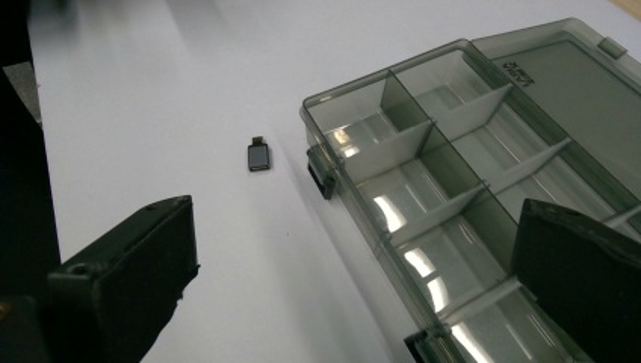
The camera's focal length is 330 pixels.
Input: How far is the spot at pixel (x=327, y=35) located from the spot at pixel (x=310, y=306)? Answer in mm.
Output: approx 229 millimeters
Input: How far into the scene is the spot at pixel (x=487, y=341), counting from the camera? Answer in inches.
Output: Looks like 7.0 inches.
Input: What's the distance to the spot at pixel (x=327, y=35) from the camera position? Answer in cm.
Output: 29.5 centimeters, roughly.
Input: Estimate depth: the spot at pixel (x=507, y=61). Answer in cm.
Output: 25.6 centimeters or so.
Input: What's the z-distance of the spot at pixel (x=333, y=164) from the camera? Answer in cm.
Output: 18.9 centimeters, roughly.
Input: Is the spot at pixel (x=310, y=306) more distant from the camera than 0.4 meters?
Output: Nope.
